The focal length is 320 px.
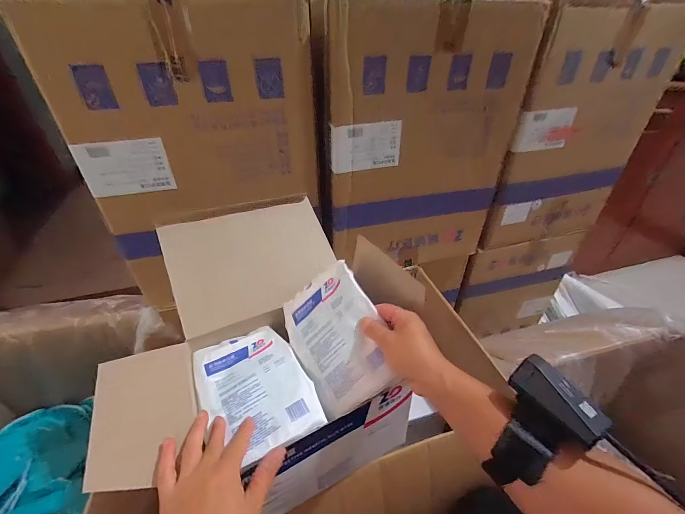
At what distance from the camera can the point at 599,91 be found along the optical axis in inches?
31.29

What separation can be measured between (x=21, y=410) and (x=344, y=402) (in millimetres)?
950

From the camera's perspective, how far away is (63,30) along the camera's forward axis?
433mm

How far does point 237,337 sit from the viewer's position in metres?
0.492

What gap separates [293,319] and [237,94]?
38.1cm

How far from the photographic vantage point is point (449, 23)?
0.549 metres

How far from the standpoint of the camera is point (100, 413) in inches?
14.21

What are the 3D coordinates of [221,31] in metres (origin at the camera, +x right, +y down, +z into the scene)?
(-0.181, -0.336, 0.484)

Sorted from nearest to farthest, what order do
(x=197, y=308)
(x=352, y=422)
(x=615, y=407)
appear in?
1. (x=352, y=422)
2. (x=197, y=308)
3. (x=615, y=407)

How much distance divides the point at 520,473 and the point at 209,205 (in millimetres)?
598

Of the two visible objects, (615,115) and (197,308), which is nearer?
(197,308)

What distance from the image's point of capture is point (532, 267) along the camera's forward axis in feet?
3.556

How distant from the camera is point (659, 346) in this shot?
67.8 centimetres

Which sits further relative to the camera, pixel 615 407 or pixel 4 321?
pixel 615 407

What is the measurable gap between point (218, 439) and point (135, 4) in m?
0.569

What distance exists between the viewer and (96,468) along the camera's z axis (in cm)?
31.7

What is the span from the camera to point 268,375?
1.381 ft

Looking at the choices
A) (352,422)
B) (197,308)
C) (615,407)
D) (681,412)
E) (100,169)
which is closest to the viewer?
(352,422)

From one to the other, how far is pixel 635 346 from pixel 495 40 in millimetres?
705

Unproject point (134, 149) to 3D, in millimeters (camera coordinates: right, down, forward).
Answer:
(-347, -179, 542)

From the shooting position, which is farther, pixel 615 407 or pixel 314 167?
pixel 615 407

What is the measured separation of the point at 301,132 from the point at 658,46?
773 mm

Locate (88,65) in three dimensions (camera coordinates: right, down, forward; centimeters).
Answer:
(-36.2, -27.3, 46.3)
